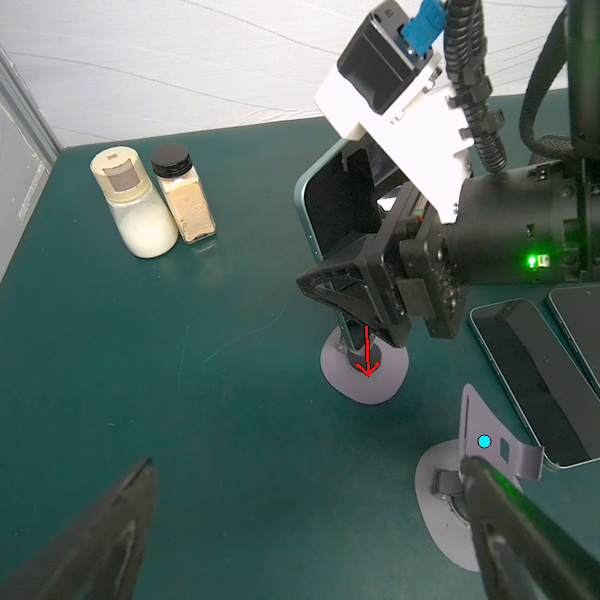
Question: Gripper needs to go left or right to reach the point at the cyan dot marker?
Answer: right

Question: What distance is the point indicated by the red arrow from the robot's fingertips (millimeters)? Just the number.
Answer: 241

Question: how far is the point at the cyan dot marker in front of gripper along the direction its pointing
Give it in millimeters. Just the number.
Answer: 78

